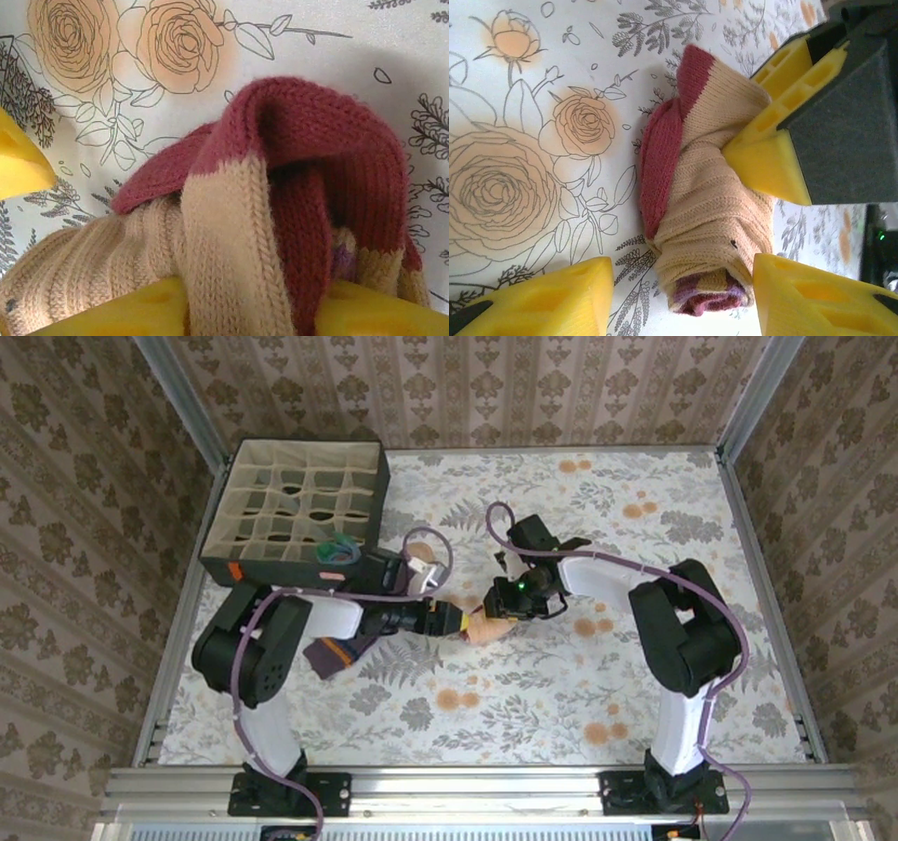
### In its own camera frame, must the tool tip rise or drop to point straight at the peach sock at <251, 198>?
Up.

### Depth to the peach sock at <251, 198>, please. [metres]
~0.060 m.

